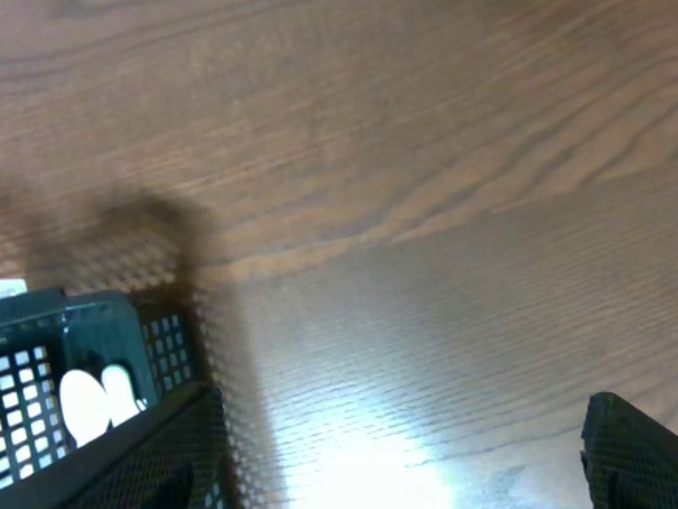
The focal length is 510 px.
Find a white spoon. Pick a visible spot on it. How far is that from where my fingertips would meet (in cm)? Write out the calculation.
Where the fingertips would meet: at (398, 427), depth ~ 9.5 cm
White spoon: at (81, 391), depth ~ 36.5 cm
Ahead = object depth - fingertip depth = 36.5 - 9.5 = 27.0 cm
Right of the fingertips ~ -23.2 cm
Down from the fingertips ~ 7.4 cm
Total distance = sqrt(ahead**2 + right**2 + down**2) = sqrt(27.0**2 + (-23.2)**2 + 7.4**2) = 36.4 cm
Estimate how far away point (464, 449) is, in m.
0.37
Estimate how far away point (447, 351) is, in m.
0.37
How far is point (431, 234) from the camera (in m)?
0.37
